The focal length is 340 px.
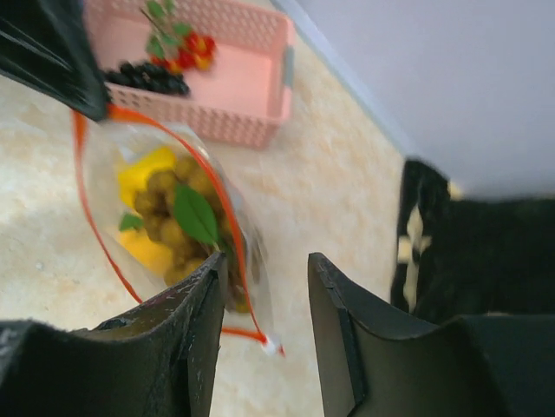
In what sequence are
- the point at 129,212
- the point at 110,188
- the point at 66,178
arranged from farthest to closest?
the point at 66,178
the point at 129,212
the point at 110,188

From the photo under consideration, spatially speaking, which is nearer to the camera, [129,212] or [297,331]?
[129,212]

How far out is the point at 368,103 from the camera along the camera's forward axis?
2.028 feet

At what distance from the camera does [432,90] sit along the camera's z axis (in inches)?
21.05

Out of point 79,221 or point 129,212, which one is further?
point 79,221

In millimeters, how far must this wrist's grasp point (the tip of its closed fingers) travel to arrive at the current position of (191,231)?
96

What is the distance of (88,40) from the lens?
210mm

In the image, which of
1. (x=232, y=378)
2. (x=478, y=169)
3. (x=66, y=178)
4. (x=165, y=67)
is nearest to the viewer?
(x=232, y=378)

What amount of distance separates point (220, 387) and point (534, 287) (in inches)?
13.42

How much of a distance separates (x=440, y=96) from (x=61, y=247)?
0.569 metres

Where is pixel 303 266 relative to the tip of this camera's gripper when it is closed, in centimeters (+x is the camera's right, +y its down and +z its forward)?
(4.0, 5.4, 31.5)

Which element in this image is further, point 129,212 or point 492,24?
point 492,24

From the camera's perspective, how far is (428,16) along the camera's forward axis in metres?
0.485

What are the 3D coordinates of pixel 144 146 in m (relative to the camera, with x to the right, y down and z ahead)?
(-0.100, -0.049, 0.254)

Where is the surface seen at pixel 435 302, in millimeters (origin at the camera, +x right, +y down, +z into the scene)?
(188, 108, 400)

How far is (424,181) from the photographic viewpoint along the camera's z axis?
56.3cm

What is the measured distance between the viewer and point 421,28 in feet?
1.640

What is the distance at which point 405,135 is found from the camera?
60.8cm

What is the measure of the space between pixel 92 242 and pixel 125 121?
0.226m

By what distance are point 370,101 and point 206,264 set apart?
57.7 centimetres

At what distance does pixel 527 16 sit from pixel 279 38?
32.8 cm

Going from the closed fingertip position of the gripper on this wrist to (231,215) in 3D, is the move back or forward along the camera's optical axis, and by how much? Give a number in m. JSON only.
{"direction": "forward", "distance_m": 0.086}

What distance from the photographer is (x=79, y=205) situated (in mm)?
412

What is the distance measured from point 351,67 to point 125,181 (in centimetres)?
50.3

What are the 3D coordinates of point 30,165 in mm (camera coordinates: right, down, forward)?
(-303, -56, 413)

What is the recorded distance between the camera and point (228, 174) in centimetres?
48.4

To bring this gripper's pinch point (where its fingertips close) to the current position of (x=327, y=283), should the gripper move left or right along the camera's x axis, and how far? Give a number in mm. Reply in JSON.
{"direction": "right", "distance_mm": 19}
